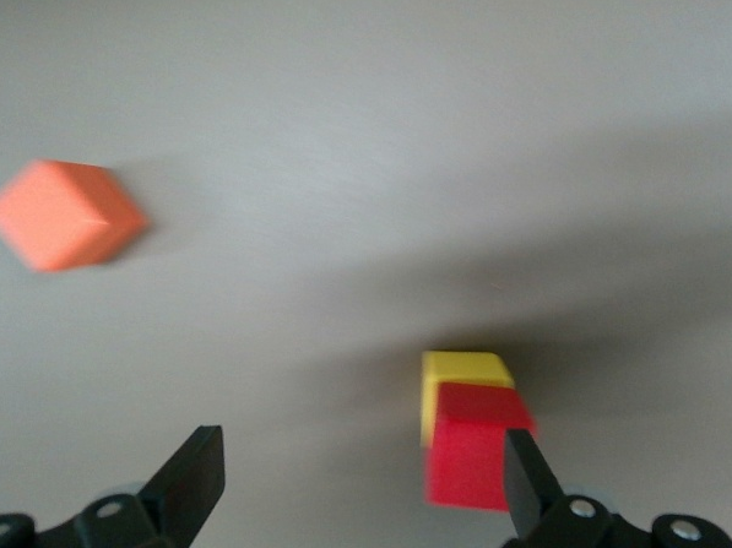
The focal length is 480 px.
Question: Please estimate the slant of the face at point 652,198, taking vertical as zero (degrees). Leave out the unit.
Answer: 90

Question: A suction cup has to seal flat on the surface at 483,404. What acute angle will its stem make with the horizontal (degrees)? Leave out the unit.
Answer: 1

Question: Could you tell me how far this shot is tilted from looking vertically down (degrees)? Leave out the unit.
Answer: 10

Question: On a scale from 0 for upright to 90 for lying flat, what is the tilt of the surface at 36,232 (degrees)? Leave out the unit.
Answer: 90

